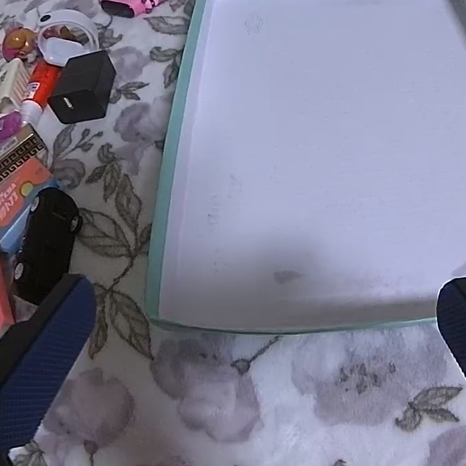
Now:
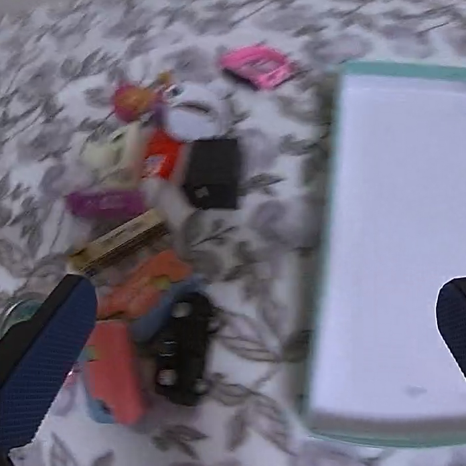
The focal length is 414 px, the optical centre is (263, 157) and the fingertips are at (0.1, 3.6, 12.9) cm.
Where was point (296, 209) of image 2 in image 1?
[157, 108]
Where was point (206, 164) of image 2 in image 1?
[69, 74]
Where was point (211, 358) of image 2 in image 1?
[74, 260]
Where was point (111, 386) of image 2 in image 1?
out of view
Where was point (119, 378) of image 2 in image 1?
out of view
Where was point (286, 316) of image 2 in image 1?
[142, 208]
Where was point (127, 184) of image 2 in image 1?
[8, 112]
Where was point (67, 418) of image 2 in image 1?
out of view
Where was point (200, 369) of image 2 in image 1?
[63, 272]
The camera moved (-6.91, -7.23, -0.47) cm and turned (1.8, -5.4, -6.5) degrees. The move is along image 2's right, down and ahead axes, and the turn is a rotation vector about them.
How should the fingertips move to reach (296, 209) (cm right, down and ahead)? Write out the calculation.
Match in image 1: (157, 108)
Lens distortion: small
Corrected for the turn = (157, 108) rotated by (-1.8, 5.4, 6.5) degrees = (203, 113)
Disparity in y = 113 - 209 = -96 px
Pixels from centre = 113 - 157 = -44 px
Depth = (focal length * move down - pixels from centre * move ahead) / disparity = (414 * (-7.23) - (-44) * (-0.47)) / (-96) = (-2993.22 - 20.68) / (-96) = -3013.9 / (-96) = 31.4 cm
Right of the camera = (x - centre x) * depth / focal length = (296 - 263) * 31.4 / 414 = 2.5 cm
Down from the camera = (y - centre y) * depth / focal length = (209 - 157) * 31.4 / 414 = 3.9 cm
From the fingertips = (right, down, depth) - fingertips = (2.5, 3.9, 31.4) - (0.1, 3.6, 12.9) = (2.4, 0.3, 18.5) cm
Between the fingers? no
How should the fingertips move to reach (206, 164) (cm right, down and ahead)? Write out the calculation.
Match in image 1: (69, 74)
Lens distortion: too large to triangulate
Depth ~ 30.9 cm
Right of the camera = (x - centre x) * depth / focal length = (206 - 263) * 30.9 / 414 = -4.3 cm
Down from the camera = (y - centre y) * depth / focal length = (164 - 157) * 30.9 / 414 = 0.5 cm
From the fingertips = (right, down, depth) - fingertips = (-4.3, 0.5, 30.9) - (0.1, 3.6, 12.9) = (-4.4, -3.1, 18.0) cm
Between the fingers? no
